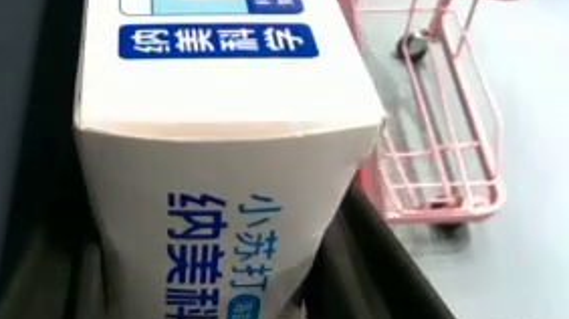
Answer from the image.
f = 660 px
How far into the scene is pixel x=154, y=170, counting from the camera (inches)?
3.3 inches.
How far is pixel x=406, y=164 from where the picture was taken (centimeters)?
135.9 centimeters.
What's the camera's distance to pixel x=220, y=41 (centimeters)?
9.4 centimeters.
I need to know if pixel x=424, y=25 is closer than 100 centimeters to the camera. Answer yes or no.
No.
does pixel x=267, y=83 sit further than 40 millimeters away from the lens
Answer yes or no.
Yes.
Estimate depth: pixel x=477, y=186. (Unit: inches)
52.7 inches.
